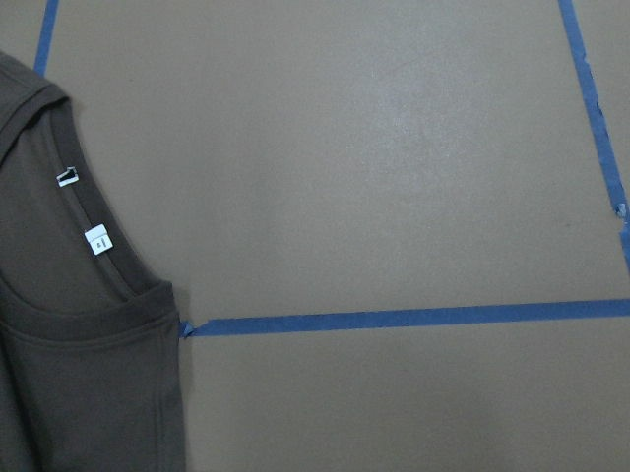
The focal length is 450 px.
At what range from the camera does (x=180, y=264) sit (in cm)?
29.0

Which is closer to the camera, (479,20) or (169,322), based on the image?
(169,322)

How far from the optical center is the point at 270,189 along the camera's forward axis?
30.3 centimetres

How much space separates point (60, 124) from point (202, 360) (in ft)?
0.672

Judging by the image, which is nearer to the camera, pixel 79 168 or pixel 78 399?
pixel 78 399

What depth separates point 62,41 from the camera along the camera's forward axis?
0.357 metres

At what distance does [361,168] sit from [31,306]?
22.9 centimetres

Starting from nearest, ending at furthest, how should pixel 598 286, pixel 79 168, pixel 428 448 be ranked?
1. pixel 428 448
2. pixel 598 286
3. pixel 79 168

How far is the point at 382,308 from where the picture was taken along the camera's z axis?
0.273 m

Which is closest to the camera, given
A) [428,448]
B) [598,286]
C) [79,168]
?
[428,448]

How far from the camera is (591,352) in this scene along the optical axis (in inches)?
10.12

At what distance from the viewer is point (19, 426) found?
0.264 m

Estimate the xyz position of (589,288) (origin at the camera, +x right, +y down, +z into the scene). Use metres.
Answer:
(0.161, 0.032, 0.268)

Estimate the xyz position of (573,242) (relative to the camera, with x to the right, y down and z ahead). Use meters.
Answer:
(0.157, 0.005, 0.278)

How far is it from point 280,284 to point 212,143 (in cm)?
11.3

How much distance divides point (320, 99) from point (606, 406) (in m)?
0.257

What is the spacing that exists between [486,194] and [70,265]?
272mm

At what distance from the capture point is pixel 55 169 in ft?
1.046

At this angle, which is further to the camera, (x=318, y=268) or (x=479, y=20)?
(x=479, y=20)

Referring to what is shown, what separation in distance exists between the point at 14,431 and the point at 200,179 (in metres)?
0.186

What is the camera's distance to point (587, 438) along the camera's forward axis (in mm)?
243

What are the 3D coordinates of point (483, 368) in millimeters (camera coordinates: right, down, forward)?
(95, 76, 258)

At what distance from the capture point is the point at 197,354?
0.271m
